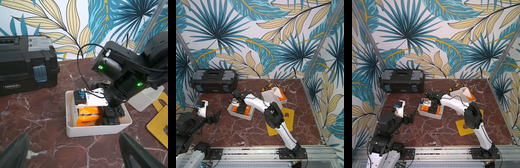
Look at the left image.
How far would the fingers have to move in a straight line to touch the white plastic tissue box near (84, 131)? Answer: 23cm
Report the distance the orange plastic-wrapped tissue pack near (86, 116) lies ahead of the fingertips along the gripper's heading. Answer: 14cm
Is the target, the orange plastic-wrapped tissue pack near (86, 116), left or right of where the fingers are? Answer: Right
